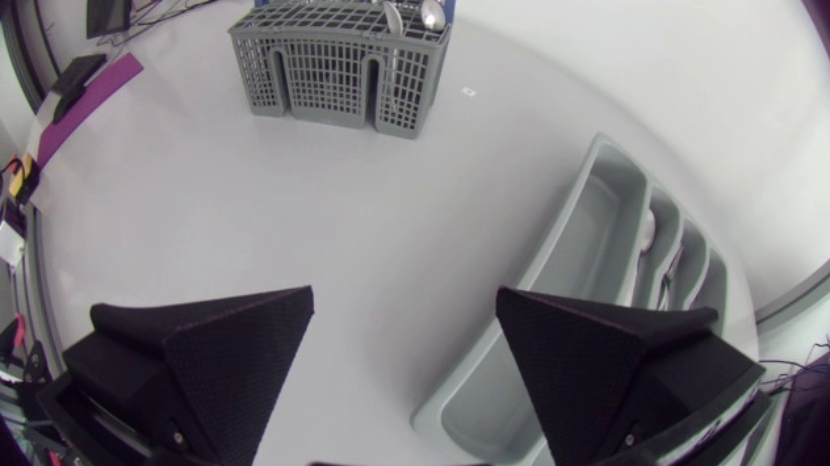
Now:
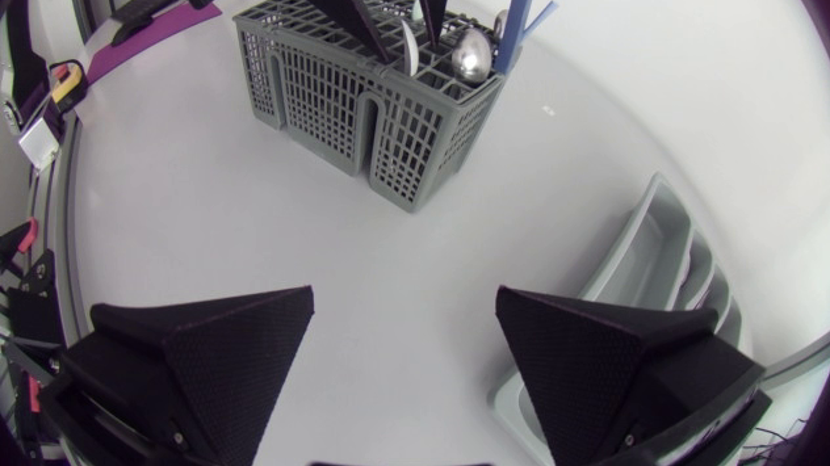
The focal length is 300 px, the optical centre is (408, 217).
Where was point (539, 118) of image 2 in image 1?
[456, 103]
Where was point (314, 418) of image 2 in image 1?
[263, 450]
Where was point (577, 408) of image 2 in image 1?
on the gripper
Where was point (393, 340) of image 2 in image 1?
[315, 373]
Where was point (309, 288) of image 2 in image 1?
on the gripper
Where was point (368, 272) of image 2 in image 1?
hidden
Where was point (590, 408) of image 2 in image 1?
on the gripper
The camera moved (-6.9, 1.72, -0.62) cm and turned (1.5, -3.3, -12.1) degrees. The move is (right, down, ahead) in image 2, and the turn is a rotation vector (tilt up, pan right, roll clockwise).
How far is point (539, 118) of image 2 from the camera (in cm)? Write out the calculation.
In image 1: (456, 103)
Lens distortion: too large to triangulate
Depth: about 37.3 cm
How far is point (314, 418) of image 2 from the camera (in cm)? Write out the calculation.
In image 1: (263, 450)
Lens distortion: too large to triangulate
Depth: about 15.8 cm
